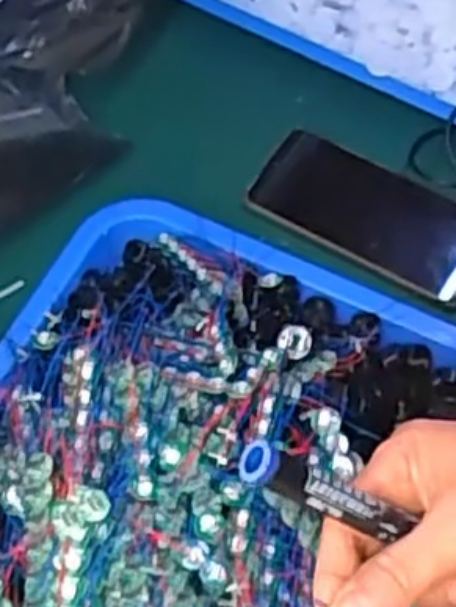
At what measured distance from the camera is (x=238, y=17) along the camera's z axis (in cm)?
70.2

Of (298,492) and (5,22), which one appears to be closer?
(298,492)

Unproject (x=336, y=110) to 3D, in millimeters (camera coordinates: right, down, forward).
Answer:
(78, -139, 689)

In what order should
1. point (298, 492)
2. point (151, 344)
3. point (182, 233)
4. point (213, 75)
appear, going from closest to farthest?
point (298, 492) → point (151, 344) → point (182, 233) → point (213, 75)

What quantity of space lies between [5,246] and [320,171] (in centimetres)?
21.9

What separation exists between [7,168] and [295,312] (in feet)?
0.74

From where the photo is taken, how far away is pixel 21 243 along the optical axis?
0.64 m

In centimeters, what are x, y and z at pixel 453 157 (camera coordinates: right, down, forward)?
(15.5, -10.0, 65.4)

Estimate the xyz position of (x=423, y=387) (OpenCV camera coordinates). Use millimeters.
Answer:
(117, 50, 567)

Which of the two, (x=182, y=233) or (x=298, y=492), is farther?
(x=182, y=233)

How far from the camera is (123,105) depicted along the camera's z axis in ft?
2.23

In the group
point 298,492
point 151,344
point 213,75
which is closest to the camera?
point 298,492

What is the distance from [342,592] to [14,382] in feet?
0.89

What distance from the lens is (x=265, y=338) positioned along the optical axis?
22.93 inches

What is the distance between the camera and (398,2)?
70.4 cm

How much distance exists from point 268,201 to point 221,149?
0.06 meters

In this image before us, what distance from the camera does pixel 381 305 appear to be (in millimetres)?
593

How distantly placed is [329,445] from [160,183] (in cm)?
24.3

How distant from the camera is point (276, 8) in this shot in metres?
0.71

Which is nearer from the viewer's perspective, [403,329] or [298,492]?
[298,492]

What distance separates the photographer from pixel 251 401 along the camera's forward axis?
0.53 meters

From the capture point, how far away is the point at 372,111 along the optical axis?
2.248ft

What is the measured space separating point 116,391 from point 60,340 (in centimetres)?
6.2
